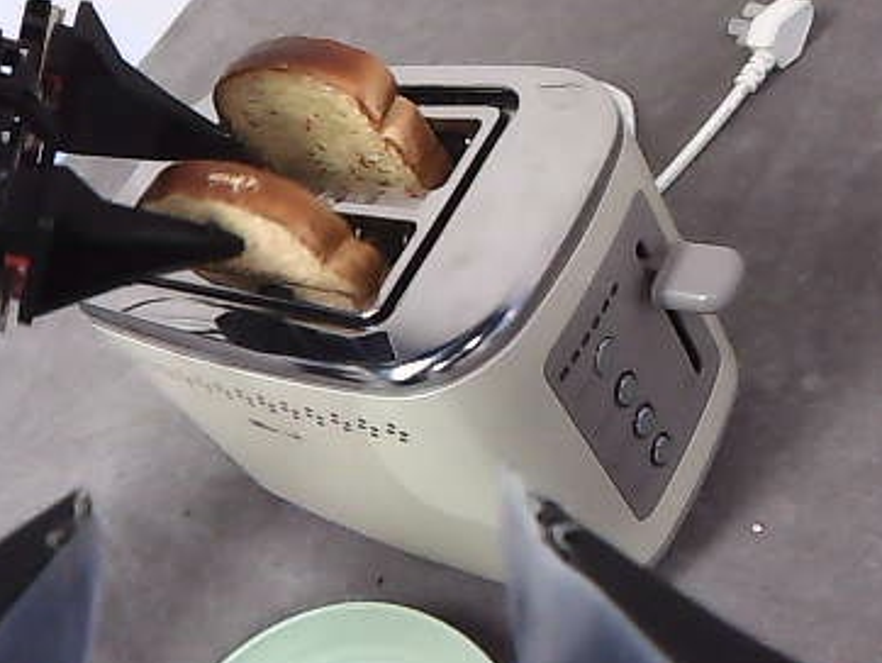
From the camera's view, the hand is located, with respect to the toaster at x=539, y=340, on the left.
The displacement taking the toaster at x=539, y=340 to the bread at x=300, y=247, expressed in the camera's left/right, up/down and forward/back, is 0.080 meters to the left, 0.033 meters up and 0.029 meters forward.
